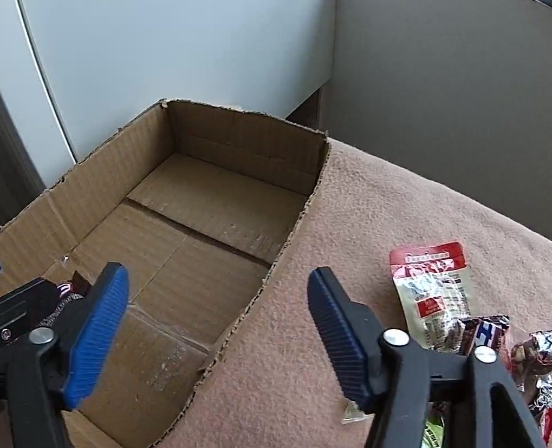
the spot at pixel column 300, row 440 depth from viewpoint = 16.2 centimetres
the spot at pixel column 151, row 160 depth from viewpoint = 28.8 centimetres
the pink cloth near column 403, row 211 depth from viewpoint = 27.9 centimetres
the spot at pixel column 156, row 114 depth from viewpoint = 27.4 centimetres
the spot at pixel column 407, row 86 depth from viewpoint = 63.0 centimetres
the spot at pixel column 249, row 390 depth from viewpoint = 18.1 centimetres
